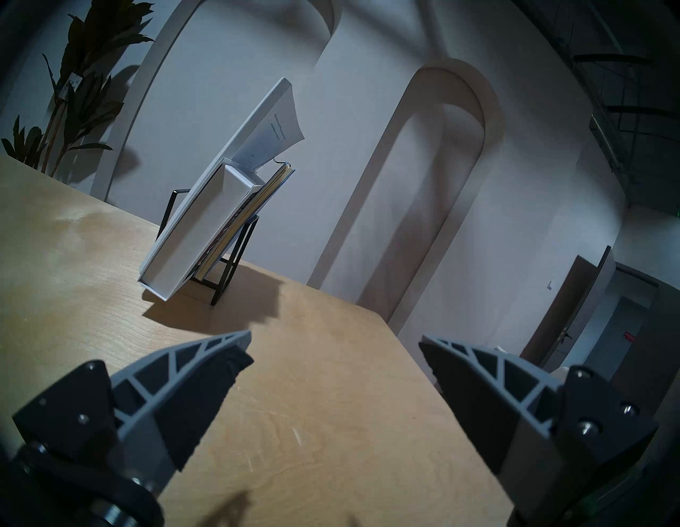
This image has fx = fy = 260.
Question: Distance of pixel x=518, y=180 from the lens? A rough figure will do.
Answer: The depth is 173 centimeters.

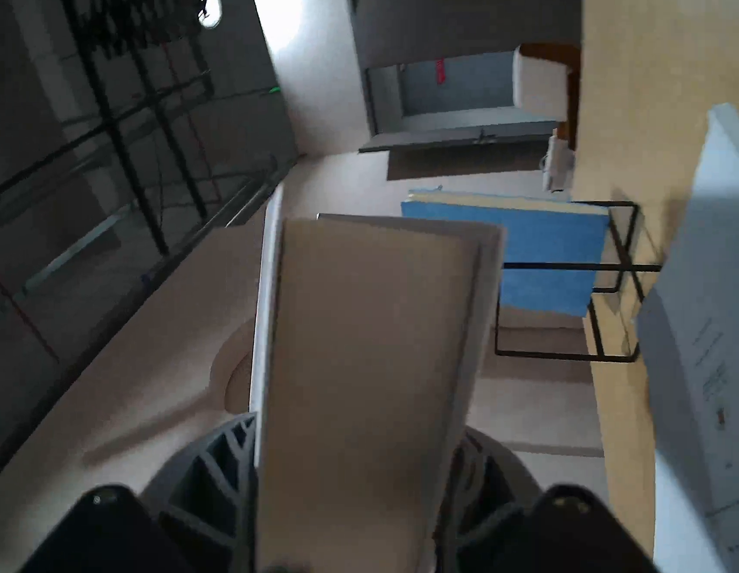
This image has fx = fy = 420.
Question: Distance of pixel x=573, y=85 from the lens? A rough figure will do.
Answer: The depth is 209 centimeters.

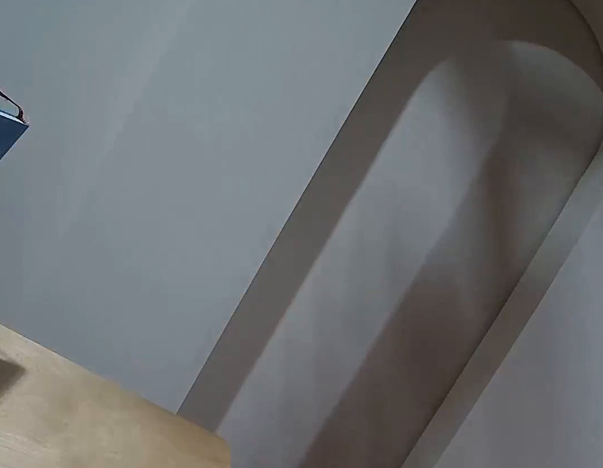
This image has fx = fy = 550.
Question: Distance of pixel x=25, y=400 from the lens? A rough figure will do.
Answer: The depth is 51 centimeters.

